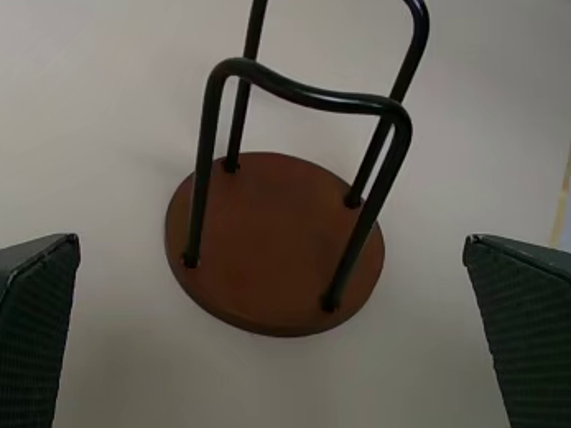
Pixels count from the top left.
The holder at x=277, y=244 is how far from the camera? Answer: Approx. 0.270m
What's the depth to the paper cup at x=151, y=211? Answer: Not in view
